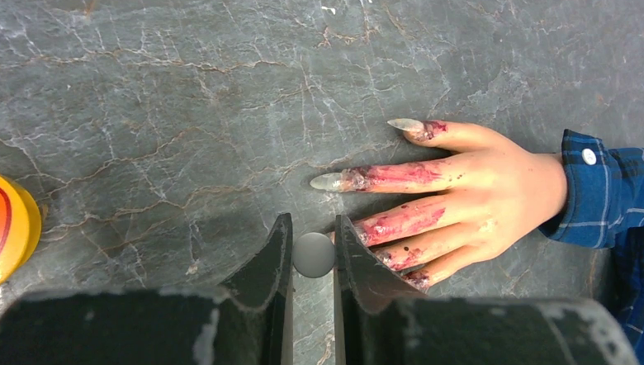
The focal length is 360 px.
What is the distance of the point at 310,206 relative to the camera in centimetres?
18.0

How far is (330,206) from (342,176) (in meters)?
0.019

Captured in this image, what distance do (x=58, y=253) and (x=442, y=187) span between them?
177 mm

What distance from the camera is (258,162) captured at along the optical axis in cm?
16.6

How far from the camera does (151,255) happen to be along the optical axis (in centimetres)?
13.8

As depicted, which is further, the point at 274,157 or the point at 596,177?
the point at 596,177

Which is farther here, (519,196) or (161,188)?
(519,196)

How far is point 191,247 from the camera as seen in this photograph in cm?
14.7

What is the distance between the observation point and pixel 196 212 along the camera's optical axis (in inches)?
5.86

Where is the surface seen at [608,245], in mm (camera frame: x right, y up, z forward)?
(222, -49, 274)

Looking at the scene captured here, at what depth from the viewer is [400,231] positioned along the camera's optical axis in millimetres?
183

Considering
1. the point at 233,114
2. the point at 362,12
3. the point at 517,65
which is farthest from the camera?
the point at 517,65

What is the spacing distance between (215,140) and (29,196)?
68 millimetres

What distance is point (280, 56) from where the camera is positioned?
0.176 meters

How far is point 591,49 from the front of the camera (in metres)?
0.409

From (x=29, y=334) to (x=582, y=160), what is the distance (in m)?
0.311

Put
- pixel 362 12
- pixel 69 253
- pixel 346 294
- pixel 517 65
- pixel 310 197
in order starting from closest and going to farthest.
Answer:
pixel 346 294, pixel 69 253, pixel 310 197, pixel 362 12, pixel 517 65

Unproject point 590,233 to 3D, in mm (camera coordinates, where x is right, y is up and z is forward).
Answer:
(196, -37, 258)

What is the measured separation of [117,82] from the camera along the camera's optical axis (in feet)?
0.444

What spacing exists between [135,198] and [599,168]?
0.302m

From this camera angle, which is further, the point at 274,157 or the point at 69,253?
the point at 274,157

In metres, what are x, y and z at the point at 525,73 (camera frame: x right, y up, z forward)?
(0.182, 0.097, 0.316)

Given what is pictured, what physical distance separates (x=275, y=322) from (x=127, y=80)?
4.70 inches
